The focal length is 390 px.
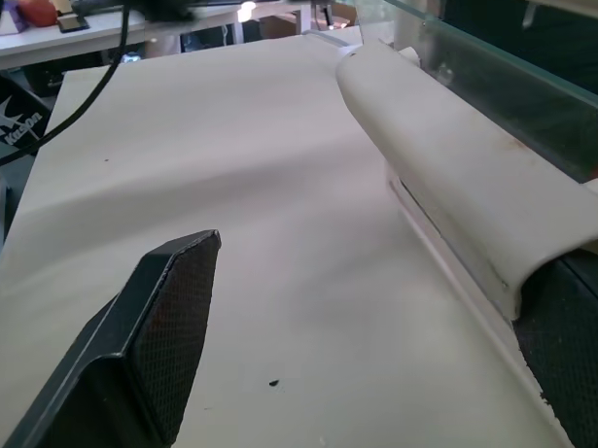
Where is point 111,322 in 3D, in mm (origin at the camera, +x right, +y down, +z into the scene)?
(-31, 16, 62)

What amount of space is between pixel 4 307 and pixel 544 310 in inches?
13.39

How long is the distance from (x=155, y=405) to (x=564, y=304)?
7.5 cm

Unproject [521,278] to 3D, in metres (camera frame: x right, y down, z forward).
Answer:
(0.045, 0.011, 0.077)

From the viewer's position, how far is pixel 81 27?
0.95m

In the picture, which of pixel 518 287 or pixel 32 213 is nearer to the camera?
pixel 518 287

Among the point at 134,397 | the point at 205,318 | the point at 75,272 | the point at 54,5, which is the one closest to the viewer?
the point at 134,397

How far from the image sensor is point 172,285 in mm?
71

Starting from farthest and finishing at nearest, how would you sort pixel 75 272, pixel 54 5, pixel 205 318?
pixel 54 5
pixel 75 272
pixel 205 318

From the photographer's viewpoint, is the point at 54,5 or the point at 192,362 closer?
the point at 192,362

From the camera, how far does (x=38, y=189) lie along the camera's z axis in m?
0.40

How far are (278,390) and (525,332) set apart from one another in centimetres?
16.2

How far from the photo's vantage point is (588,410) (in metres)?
0.07

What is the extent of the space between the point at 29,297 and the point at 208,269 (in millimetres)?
269

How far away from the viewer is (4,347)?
10.02 inches

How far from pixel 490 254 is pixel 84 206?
38.2 centimetres

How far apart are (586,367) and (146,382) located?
7.4cm

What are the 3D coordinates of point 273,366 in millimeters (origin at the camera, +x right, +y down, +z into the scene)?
(-15, 84, 225)

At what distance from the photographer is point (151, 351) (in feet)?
0.21

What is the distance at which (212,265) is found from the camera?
3.78 inches

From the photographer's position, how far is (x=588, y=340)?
0.213ft

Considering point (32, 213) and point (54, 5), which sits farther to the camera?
point (54, 5)

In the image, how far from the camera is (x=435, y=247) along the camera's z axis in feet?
0.89
